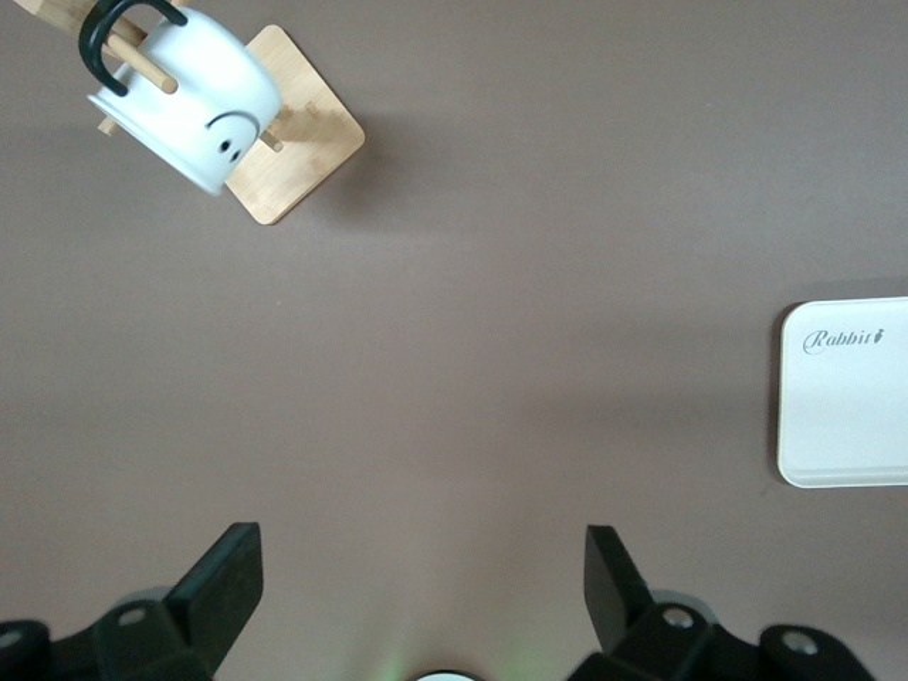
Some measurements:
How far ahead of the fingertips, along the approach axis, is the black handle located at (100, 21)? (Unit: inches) about 6.5 in
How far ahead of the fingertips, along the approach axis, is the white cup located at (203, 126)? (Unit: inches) about 7.8 in
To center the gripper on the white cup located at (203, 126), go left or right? left
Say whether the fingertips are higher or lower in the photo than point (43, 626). higher
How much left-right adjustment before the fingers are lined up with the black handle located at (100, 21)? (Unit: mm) 193 mm to the left
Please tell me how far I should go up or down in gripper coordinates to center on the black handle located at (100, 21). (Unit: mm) 232 mm up
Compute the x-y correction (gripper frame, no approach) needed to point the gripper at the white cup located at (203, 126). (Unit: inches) 6.0 in to the left, then 7.3 in up
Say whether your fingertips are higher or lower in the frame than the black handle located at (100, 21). lower
